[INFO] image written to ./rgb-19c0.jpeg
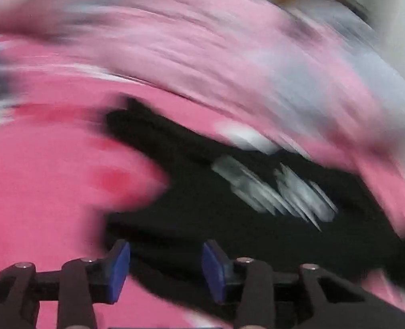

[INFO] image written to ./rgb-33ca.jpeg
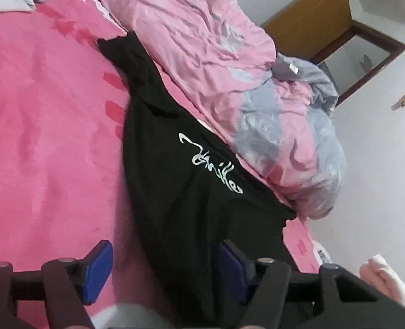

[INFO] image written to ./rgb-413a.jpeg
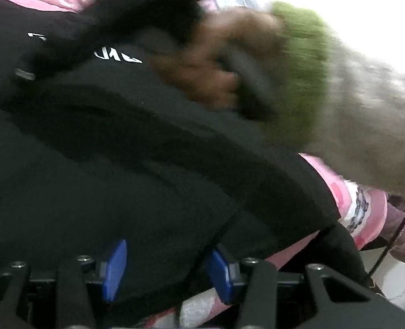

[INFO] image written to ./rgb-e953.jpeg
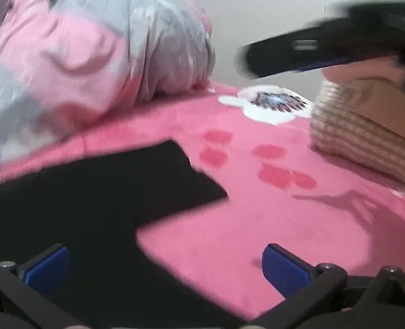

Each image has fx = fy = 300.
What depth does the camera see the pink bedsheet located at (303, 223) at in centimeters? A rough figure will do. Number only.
27
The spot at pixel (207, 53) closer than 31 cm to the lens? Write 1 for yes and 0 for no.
0
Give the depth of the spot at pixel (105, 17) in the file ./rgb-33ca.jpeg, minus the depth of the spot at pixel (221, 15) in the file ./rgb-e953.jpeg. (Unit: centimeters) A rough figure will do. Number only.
-82
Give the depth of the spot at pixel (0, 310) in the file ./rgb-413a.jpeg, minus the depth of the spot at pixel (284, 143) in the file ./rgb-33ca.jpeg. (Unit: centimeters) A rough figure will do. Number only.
-73
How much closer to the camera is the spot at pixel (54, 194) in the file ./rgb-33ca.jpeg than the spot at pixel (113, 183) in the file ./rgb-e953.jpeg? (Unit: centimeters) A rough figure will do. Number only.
15
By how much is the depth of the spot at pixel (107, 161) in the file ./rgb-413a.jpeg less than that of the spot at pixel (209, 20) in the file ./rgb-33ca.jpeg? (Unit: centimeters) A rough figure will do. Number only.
64
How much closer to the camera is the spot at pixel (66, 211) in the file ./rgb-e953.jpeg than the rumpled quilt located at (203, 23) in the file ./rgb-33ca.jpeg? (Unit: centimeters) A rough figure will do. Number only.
56
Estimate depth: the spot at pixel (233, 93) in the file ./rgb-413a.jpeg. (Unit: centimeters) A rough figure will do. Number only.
22
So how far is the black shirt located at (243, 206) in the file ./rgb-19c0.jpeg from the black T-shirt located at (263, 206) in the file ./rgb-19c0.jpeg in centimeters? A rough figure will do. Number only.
3
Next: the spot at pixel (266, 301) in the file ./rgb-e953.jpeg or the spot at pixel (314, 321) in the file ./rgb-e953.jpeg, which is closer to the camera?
spot at pixel (314, 321) in the file ./rgb-e953.jpeg
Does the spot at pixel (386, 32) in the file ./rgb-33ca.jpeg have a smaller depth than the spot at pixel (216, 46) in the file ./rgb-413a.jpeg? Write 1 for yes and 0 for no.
0
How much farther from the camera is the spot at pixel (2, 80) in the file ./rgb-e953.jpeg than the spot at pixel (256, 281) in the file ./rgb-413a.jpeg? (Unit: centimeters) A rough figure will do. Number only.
27
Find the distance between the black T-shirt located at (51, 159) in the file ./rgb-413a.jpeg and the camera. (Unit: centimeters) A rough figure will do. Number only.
18
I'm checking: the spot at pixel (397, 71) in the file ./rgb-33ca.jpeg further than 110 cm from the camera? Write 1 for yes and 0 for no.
1
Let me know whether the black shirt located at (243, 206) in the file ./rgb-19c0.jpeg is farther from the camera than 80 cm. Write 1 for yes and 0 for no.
0
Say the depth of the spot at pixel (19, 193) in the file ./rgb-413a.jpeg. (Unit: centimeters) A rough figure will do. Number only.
14
